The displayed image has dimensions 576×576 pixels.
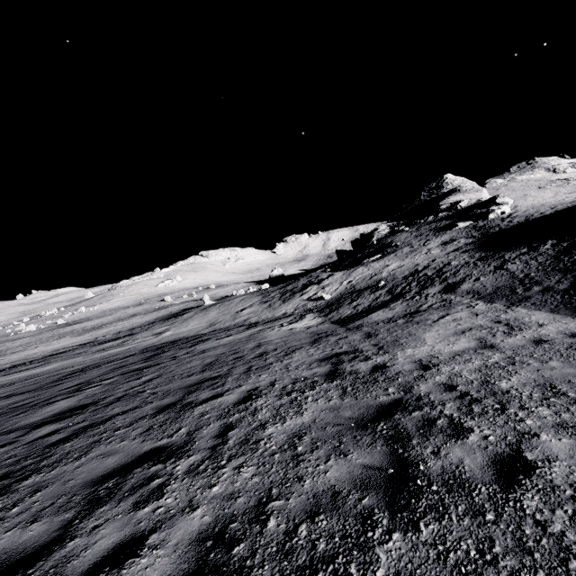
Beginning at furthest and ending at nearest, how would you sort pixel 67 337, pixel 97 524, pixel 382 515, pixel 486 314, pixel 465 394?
pixel 67 337 > pixel 486 314 > pixel 465 394 > pixel 97 524 > pixel 382 515

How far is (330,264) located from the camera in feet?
184

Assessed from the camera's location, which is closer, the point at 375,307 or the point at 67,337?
the point at 375,307

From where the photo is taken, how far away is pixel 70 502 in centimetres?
397

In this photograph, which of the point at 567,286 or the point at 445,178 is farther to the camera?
the point at 445,178

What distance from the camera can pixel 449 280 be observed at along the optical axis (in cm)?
1738

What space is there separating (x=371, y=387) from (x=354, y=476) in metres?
2.81

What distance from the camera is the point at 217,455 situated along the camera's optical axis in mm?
4387

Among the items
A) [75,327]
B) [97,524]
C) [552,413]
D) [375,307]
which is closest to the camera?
[97,524]

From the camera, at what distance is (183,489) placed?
3758 millimetres

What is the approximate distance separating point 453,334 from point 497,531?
24.3 feet

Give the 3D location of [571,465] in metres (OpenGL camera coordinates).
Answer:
(2.83, -1.77, -2.87)

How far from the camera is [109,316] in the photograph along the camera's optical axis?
64438 millimetres

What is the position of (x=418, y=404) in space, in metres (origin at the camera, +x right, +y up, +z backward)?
(2.19, -1.95, -4.82)

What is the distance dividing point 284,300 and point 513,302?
19.1 metres

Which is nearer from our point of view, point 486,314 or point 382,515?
point 382,515

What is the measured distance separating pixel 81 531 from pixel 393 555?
3.50 m

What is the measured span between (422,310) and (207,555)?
1307 centimetres

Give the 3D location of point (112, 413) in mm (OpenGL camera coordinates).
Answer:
(-4587, -3290, -7547)

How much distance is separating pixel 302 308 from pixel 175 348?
422 inches

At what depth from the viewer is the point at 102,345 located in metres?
29.3

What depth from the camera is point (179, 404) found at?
7.09m

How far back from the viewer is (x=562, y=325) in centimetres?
828
